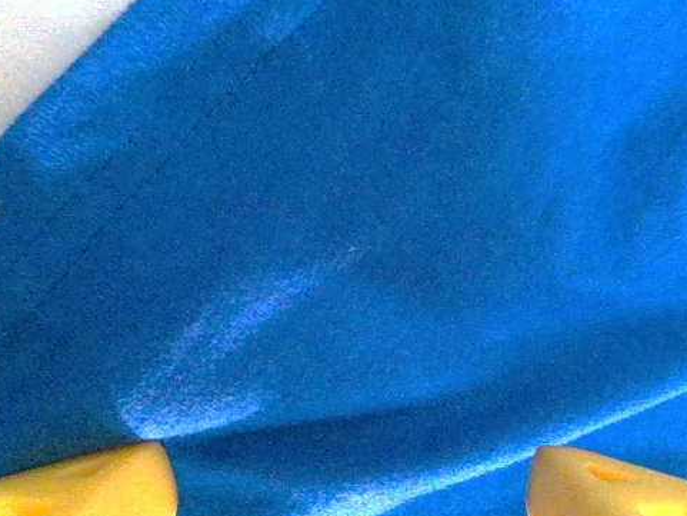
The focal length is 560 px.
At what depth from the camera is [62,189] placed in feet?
0.249

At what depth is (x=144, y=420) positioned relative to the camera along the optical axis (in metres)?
0.084

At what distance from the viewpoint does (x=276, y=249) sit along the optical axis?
0.089 m

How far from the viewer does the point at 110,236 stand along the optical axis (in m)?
0.082

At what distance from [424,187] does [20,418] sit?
0.236 ft

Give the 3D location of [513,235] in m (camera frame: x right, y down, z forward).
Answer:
(0.032, -0.004, 0.107)

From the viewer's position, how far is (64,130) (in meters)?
0.074

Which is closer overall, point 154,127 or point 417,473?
point 154,127

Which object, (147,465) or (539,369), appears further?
(539,369)

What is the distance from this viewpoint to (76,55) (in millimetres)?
73

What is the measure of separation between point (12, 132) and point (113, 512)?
0.171ft

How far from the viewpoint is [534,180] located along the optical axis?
0.107 m

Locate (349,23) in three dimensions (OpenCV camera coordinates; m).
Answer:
(0.001, -0.037, 0.089)

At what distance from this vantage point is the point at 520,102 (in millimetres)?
102

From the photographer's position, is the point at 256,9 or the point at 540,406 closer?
the point at 256,9

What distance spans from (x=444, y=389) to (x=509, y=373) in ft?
0.052

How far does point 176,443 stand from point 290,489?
0.022 metres

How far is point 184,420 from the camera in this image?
8.8 centimetres

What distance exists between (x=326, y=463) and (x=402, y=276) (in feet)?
0.121

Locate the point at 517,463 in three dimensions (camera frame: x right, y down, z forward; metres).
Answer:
(0.038, 0.045, 0.123)
